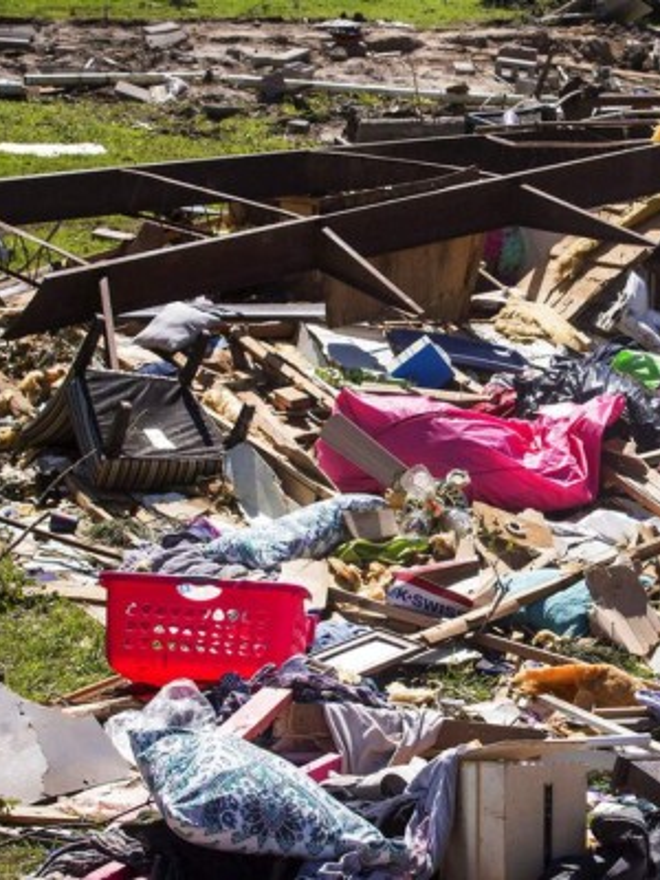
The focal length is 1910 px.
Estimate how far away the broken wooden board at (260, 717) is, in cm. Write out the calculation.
Opposite edges: (236, 736), (286, 688)
Real span ≈ 24.4 cm
Apparent span = √((286 − 236)² + (736 − 688)²) = 69 px
Depth = focal length × real span ÷ apparent span = 1910 × 24.4 ÷ 69 = 675.4 cm
